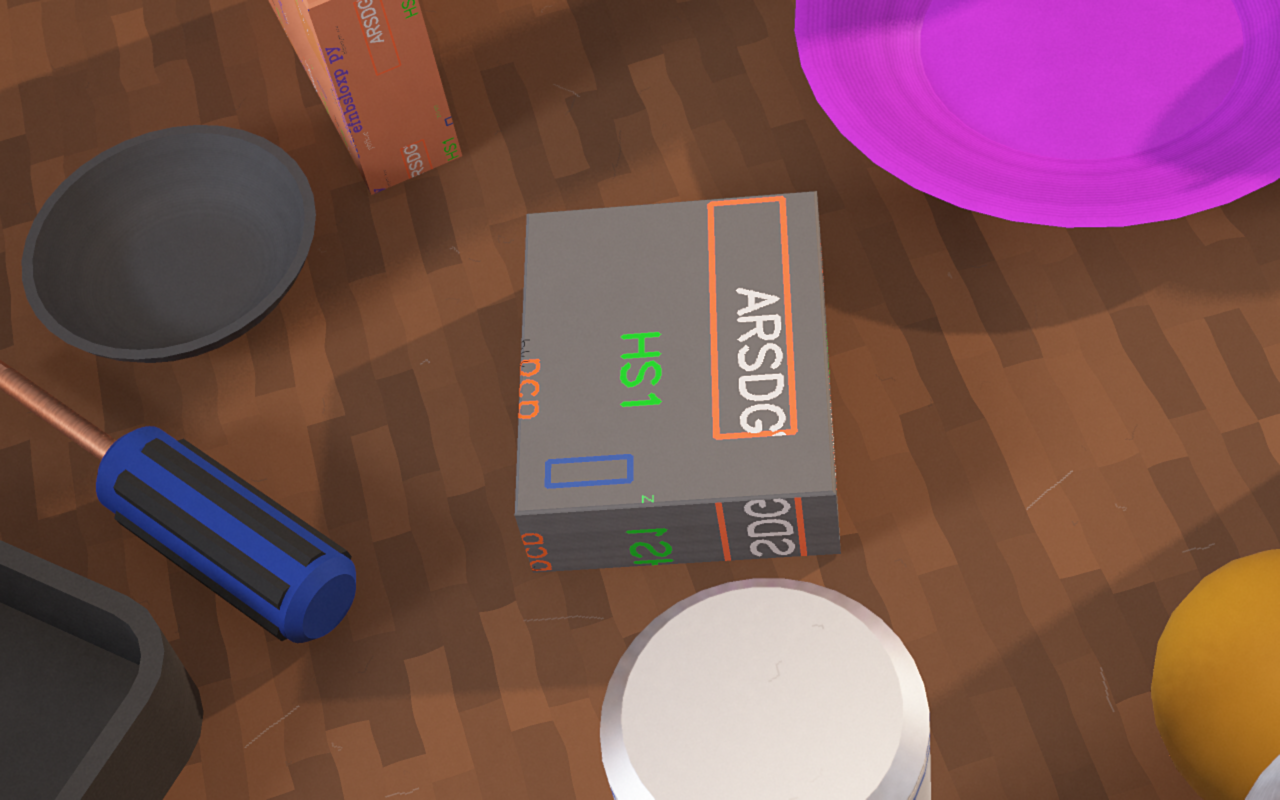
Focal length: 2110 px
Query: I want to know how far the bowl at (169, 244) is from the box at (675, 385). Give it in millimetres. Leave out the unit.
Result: 163
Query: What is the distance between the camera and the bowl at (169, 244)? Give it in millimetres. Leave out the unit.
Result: 582
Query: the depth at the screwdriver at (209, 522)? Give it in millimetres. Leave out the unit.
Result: 503
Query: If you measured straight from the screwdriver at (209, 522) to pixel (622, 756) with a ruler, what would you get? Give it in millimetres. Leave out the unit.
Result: 197
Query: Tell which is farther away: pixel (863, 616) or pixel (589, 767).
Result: pixel (589, 767)
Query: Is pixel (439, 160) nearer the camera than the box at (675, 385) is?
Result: no
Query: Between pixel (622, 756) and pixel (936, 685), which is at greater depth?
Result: pixel (936, 685)
